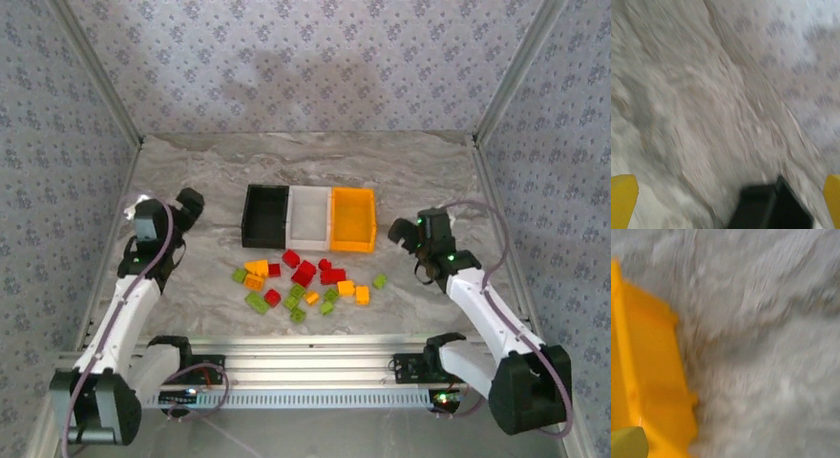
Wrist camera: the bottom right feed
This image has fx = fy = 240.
> How far forward is the orange-yellow bin at column 613, row 376, measured from the fingertips along where the gripper points (millimeters)? Answer in a sentence.
Ignoring sideways offset, the orange-yellow bin at column 613, row 376 is ahead of the fingertips along the tool axis by 160 millimetres.
> Camera view: the orange-yellow bin at column 613, row 376 left or right of the gripper? Answer in a sentence.
The orange-yellow bin at column 613, row 376 is positioned to the gripper's left.
